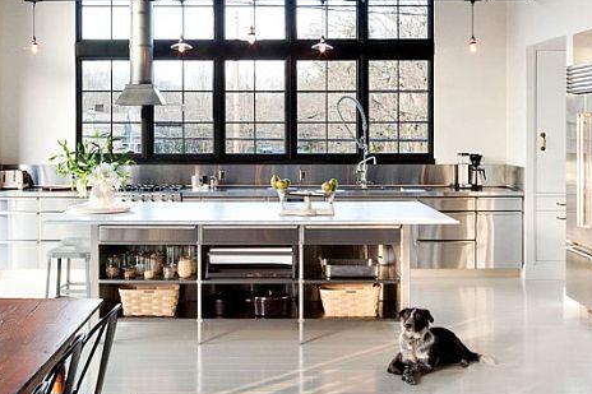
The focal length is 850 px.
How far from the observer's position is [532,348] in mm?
6110

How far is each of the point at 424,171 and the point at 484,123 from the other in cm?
85

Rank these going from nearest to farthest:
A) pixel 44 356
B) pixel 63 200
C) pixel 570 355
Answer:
pixel 44 356, pixel 570 355, pixel 63 200

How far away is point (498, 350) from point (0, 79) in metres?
6.03

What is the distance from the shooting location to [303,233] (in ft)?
20.0

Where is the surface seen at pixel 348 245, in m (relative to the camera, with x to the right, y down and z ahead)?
(0.41, 0.38, 6.75)

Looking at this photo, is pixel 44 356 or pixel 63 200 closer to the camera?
pixel 44 356

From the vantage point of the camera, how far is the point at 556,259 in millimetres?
8965

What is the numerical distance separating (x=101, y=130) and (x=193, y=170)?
44.1 inches

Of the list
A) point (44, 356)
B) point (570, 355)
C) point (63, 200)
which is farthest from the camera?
point (63, 200)

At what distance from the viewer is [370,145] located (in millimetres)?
9511

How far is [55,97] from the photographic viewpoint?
9.27 metres

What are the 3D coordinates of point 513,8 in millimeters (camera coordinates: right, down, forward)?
(2321, -2020, 9218)

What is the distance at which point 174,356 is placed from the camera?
227 inches

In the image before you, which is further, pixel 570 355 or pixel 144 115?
pixel 144 115

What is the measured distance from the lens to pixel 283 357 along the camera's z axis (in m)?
5.78

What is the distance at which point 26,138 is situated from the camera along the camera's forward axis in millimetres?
9288

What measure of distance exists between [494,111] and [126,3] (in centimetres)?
419

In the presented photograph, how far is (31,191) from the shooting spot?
343 inches

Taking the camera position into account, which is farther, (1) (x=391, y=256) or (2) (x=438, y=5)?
(2) (x=438, y=5)

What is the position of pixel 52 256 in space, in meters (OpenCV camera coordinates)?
(-1.92, 0.47, 6.69)

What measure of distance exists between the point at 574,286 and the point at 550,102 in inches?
94.1

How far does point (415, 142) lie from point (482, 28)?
1.43 metres
